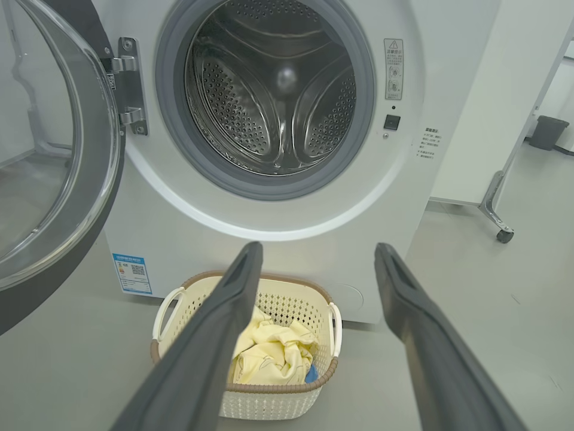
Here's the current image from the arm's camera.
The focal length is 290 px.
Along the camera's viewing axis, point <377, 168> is 47.4 centimetres out.
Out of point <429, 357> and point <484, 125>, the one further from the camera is point <484, 125>.
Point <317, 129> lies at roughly 48.6 centimetres from the camera.
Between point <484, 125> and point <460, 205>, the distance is 41.4 centimetres.
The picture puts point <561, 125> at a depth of 266.4 centimetres.
